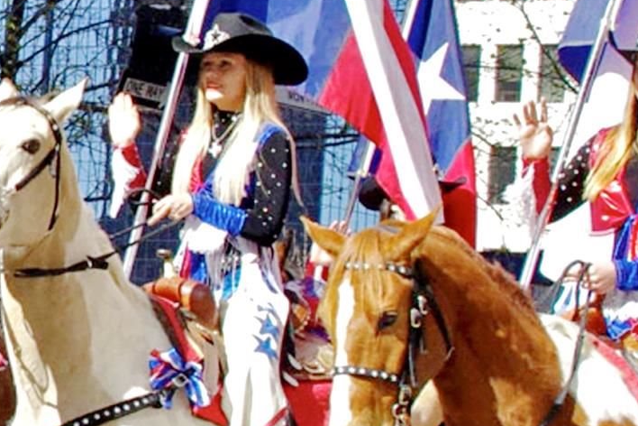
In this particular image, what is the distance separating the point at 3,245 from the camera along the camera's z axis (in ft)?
40.1

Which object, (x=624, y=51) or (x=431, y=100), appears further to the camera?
(x=431, y=100)

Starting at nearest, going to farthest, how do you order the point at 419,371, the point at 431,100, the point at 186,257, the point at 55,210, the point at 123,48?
the point at 419,371
the point at 55,210
the point at 186,257
the point at 431,100
the point at 123,48

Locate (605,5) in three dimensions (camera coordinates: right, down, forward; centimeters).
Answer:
(173, -125, 1820)

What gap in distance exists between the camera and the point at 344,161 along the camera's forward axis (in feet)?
110

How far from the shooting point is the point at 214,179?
14328mm

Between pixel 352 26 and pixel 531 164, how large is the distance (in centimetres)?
490

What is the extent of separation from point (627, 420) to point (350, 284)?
175cm

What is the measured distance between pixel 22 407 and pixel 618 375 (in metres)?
2.76

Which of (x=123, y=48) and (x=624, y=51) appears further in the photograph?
(x=123, y=48)

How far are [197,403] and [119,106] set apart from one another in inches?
82.6

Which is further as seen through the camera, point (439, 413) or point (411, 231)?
point (439, 413)

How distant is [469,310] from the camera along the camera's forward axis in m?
10.9

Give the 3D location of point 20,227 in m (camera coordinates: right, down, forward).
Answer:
(-1.22, 0.06, 12.31)

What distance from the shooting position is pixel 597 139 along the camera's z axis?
13.8m

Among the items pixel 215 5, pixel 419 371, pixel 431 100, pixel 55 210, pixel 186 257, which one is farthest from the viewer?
pixel 431 100

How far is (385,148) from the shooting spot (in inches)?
720

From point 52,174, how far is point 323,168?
22023mm

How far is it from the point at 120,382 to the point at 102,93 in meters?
20.1

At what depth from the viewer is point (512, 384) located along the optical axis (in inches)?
435

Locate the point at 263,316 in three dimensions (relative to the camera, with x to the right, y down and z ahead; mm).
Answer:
(-257, 479, 14022)

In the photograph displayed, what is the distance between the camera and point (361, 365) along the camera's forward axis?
10074 mm

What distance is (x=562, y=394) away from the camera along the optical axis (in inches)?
441
